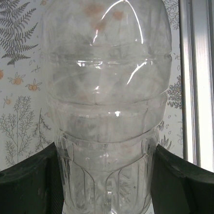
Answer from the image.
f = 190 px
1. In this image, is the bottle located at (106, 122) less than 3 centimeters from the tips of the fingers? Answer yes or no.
No
